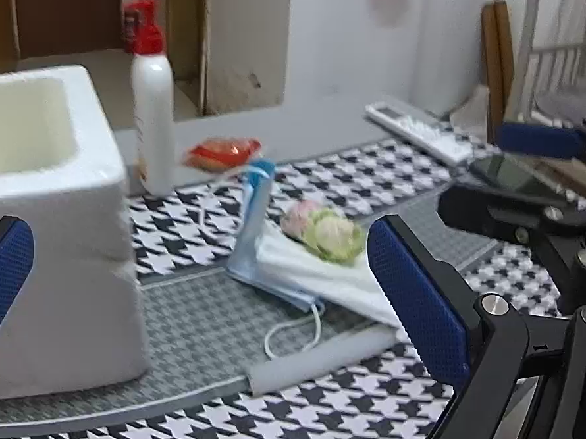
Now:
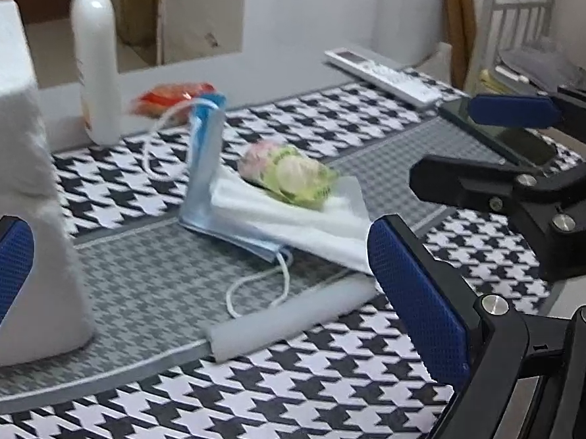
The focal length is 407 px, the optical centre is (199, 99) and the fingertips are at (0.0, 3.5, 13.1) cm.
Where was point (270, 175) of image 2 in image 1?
[310, 233]
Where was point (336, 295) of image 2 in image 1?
[361, 342]
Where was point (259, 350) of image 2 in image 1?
[291, 387]
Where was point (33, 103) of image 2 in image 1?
[122, 188]
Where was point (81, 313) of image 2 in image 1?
[140, 351]
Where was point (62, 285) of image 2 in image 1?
[128, 328]
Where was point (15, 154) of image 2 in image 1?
[106, 229]
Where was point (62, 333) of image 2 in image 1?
[119, 366]
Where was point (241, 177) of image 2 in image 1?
[284, 232]
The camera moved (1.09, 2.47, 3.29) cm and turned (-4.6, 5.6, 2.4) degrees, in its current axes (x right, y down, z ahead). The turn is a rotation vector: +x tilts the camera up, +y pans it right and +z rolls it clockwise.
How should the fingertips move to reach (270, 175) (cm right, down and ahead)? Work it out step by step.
Same point in image 1: (310, 233)
Lens distortion: too large to triangulate
Depth ~ 29.9 cm
Right of the camera ~ 5.4 cm
Down from the camera ~ 5.7 cm
Offset = (right, down, depth) - fingertips = (5.4, 5.7, 29.9) - (0.0, 3.5, 13.1) = (5.4, 2.2, 16.8) cm
Between the fingers? no
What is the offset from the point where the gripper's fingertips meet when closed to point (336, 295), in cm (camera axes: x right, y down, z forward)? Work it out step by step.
Same point in image 1: (361, 342)
Lens distortion: too large to triangulate
Depth ~ 21.7 cm
Right of the camera ~ 8.3 cm
Down from the camera ~ 11.9 cm
Offset = (right, down, depth) - fingertips = (8.3, 11.9, 21.7) - (0.0, 3.5, 13.1) = (8.3, 8.4, 8.6) cm
Between the fingers? no
